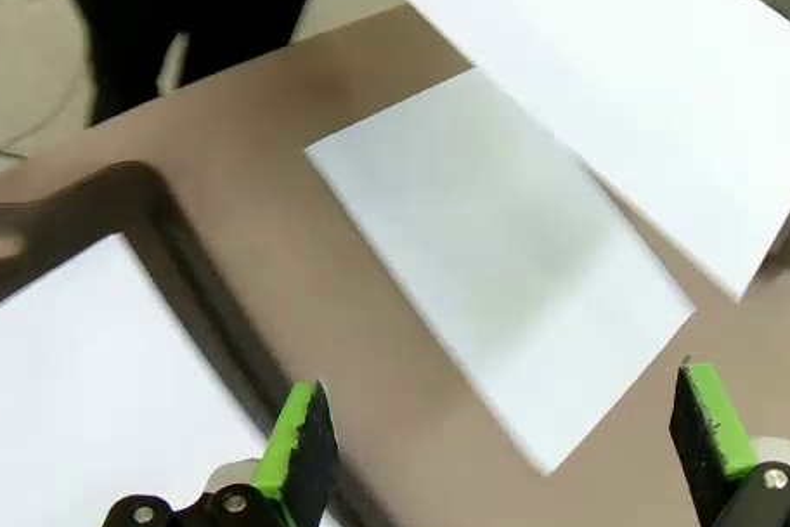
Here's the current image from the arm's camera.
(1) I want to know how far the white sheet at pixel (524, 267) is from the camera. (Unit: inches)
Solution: approximately 19.0in
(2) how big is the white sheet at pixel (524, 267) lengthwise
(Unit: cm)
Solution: approximately 29.2cm
